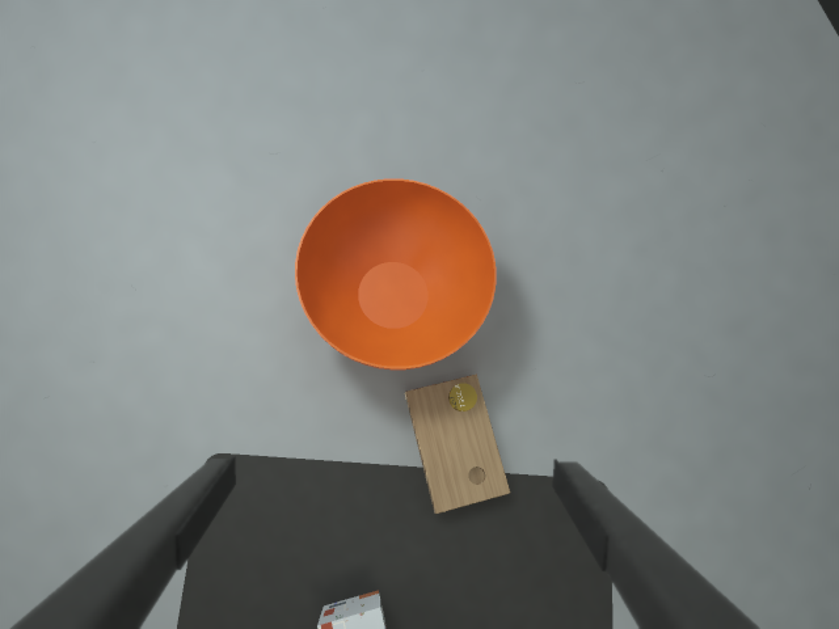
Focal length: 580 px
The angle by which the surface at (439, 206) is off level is 72 deg.
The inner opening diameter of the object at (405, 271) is 0.167 m.
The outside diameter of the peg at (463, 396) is 0.025 m.
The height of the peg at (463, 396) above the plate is 0.007 m.
